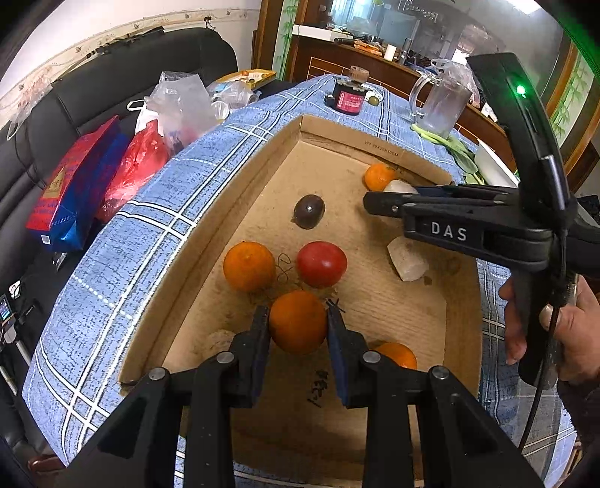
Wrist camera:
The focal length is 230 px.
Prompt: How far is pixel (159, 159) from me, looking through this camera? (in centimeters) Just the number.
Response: 48.2

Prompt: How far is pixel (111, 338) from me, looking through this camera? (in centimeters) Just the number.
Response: 10.4

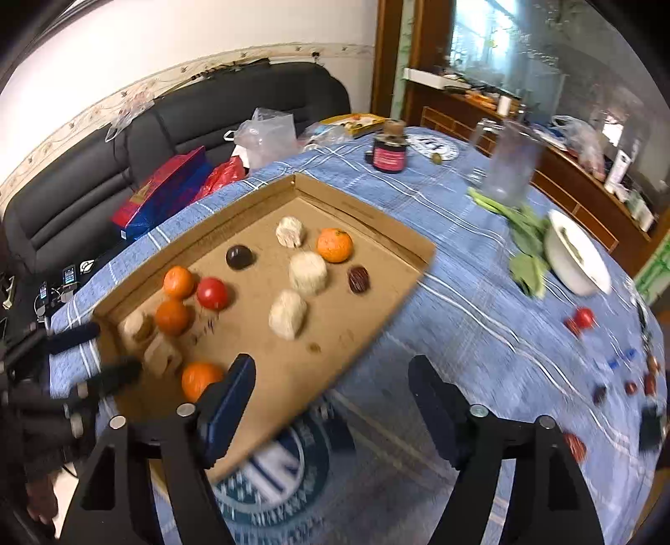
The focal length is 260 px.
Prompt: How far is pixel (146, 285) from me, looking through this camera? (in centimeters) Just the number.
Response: 22.3

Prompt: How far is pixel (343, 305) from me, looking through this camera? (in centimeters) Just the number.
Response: 23.2

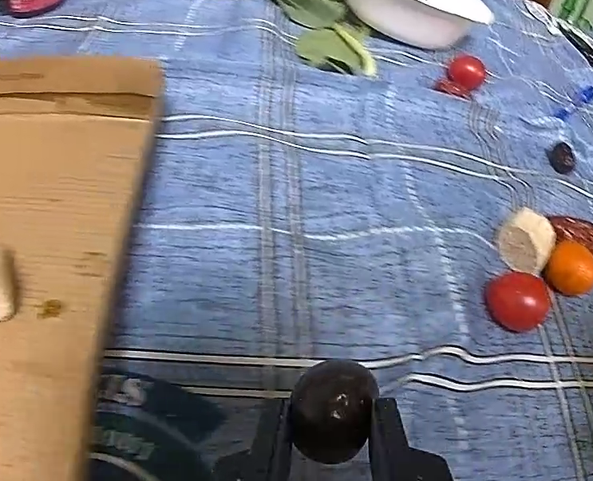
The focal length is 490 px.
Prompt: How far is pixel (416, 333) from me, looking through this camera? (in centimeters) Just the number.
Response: 21.8

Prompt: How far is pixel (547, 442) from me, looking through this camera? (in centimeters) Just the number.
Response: 19.2

